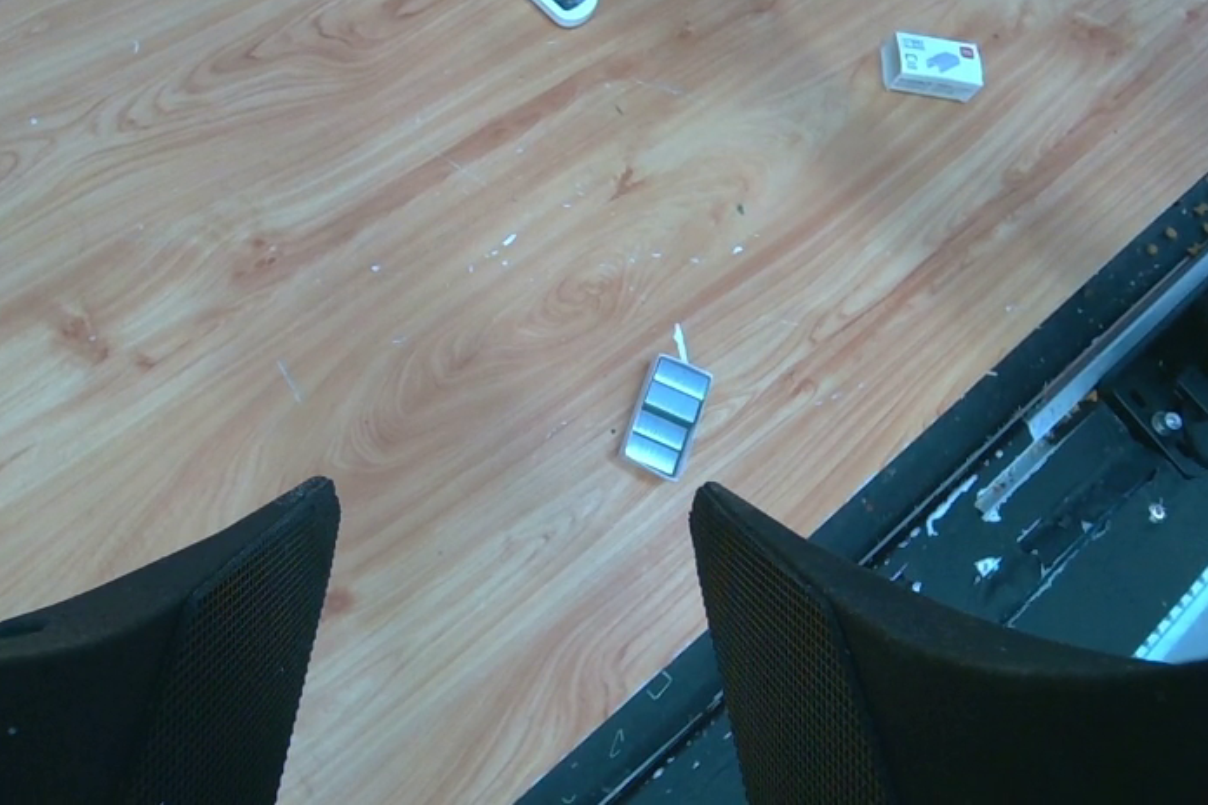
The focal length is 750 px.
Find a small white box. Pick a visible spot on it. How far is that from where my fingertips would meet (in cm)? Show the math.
Where the fingertips would meet: pixel (512, 489), depth ≈ 14.9 cm
Small white box: pixel (929, 65), depth ≈ 44.2 cm
Forward = object depth - fingertip depth = 44.2 - 14.9 = 29.3 cm
Right of the fingertips ≈ 24.7 cm
Down from the fingertips ≈ -21.5 cm
Total distance = √(forward² + right² + down²) = √(29.3² + 24.7² + (-21.5)²) = 43.9 cm
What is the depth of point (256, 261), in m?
0.367
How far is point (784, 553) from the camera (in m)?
0.101
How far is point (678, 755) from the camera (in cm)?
33.7
